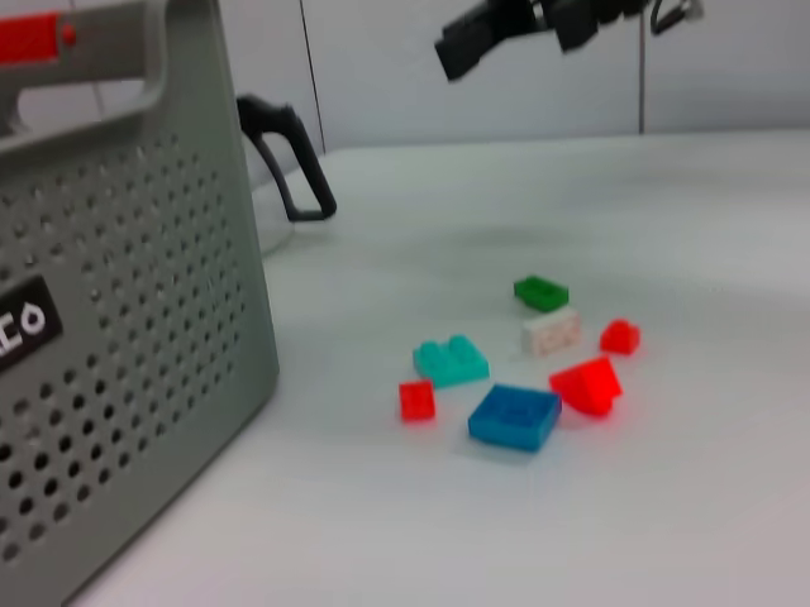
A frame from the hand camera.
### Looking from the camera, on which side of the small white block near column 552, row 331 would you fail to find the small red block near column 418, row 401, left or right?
right

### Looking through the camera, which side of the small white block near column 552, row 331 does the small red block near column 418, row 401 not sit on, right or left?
right

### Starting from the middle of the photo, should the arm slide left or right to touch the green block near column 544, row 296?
right

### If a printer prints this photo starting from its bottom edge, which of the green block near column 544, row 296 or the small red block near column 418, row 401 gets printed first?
the small red block

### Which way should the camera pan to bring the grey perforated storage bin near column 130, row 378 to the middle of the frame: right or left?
left

